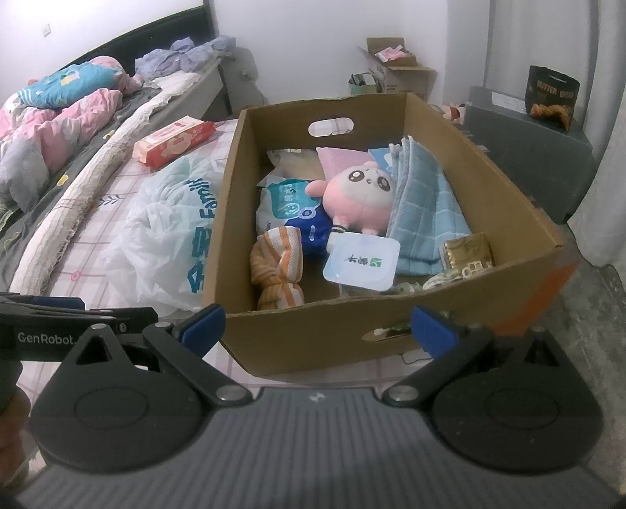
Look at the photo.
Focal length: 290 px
1. Can you tell me which is farther away, the pink plush toy or the cardboard box?
pink plush toy
2. Can you tell me which is farther away, the lidded white tub or the folded blue towel?
folded blue towel
3. In the real world, how wide is the lidded white tub (millimetres)? Digits only.
64
